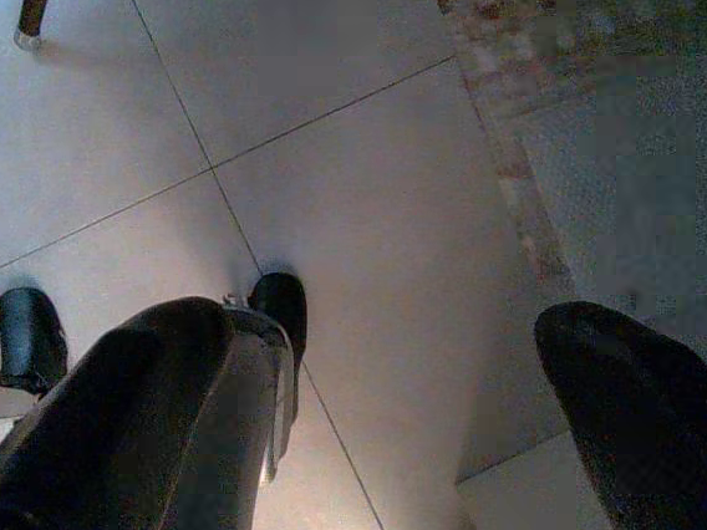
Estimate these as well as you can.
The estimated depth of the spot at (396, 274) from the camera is sixty-two centimetres.
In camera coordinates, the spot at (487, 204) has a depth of sixty-two centimetres.
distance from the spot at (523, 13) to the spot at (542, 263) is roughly thirty centimetres
